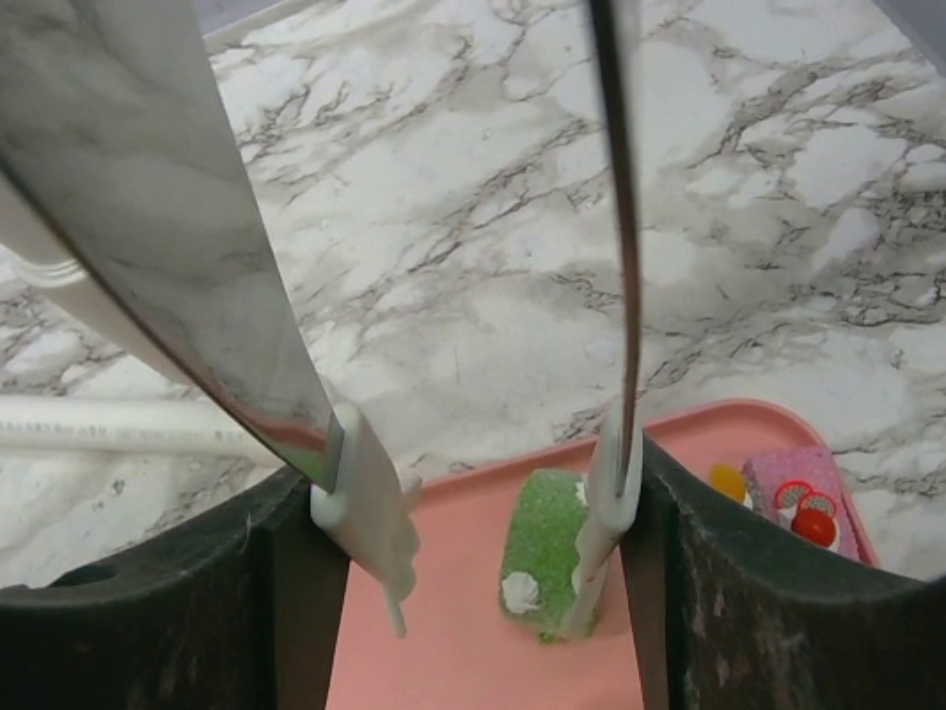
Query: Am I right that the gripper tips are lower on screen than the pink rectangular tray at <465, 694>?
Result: no
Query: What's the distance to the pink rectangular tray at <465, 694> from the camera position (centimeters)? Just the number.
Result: 26.7
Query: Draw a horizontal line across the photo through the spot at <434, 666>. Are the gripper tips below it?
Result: no
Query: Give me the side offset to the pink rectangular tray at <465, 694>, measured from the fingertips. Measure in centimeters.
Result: left 1.5
